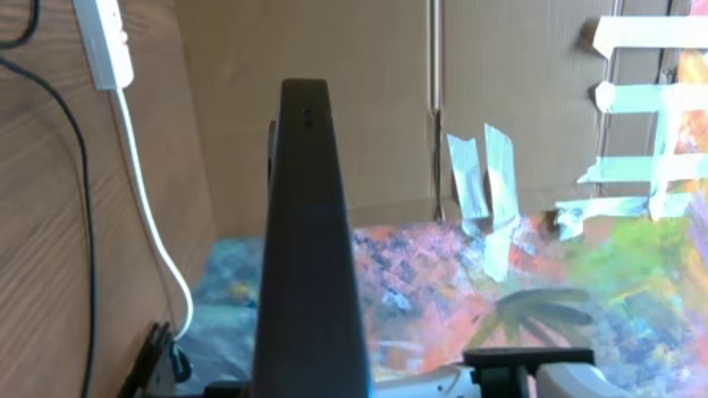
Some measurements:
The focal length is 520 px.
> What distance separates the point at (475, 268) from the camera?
about 110.7 centimetres
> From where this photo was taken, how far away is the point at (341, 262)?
about 7.5 centimetres
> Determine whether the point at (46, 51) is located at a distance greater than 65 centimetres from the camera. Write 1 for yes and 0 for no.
0
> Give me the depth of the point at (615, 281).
about 114.8 centimetres
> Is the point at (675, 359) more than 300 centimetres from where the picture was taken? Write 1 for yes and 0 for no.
0
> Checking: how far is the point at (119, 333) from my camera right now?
about 50.5 centimetres
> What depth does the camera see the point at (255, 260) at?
about 104.9 centimetres
